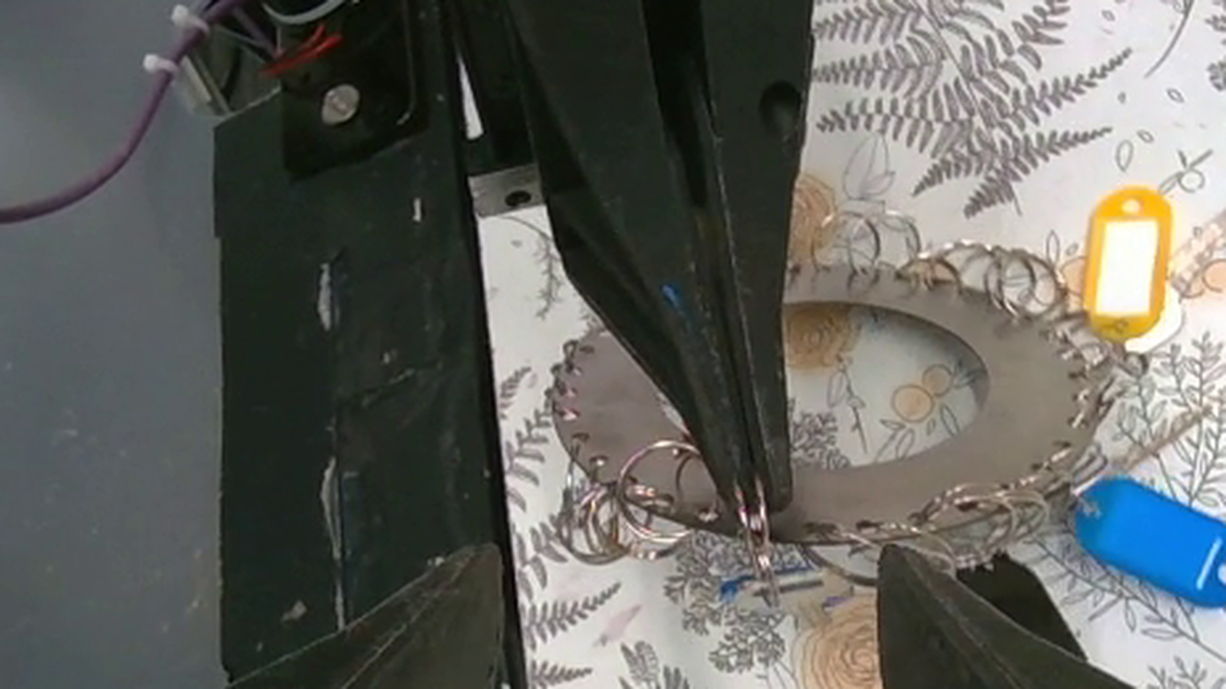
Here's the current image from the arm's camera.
Question: Cutting the print down the middle and keeping only the right piece, would you still have most of the yellow tag @ 1132,217?
Answer: Yes

Question: Looking at this photo's reflection in a mirror, which side of the picture is the yellow tag @ 1132,217 on, right or left?
Answer: Left

Question: Suppose the robot wants the blue-capped key @ 1137,531 to leave its view as fast as possible. Should it rotate the camera right or left?
Answer: Left

Question: Would cropping away the right half of the photo leave the blue-capped key @ 1137,531 in it?
Answer: No

